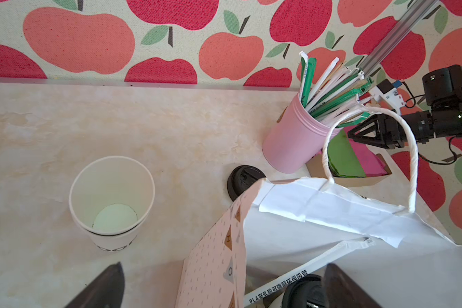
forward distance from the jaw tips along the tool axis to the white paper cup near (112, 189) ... 199 mm.
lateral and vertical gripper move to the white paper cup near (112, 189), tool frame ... 155 mm left, then 112 mm down.
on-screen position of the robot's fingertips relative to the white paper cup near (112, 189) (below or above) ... Below.
